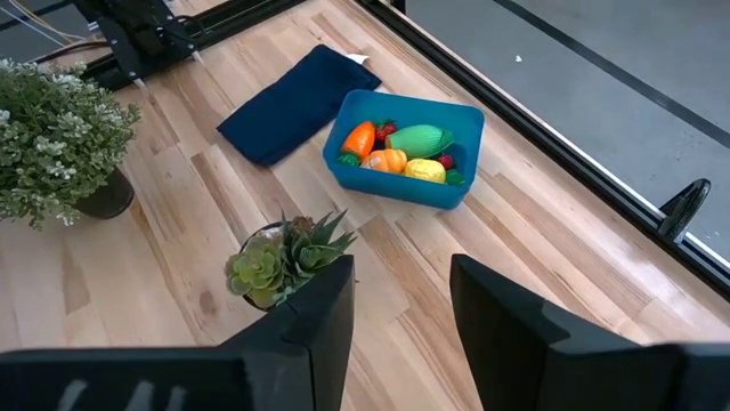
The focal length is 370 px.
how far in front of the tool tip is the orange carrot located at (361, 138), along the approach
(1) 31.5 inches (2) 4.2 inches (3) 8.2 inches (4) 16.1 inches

4

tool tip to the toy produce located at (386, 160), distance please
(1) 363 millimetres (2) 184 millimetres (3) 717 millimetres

1

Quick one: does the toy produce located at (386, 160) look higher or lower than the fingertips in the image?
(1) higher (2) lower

1

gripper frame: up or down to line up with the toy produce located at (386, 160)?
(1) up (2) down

2

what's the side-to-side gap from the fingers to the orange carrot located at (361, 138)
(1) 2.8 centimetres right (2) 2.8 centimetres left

2

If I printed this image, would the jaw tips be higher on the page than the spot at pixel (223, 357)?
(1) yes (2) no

1

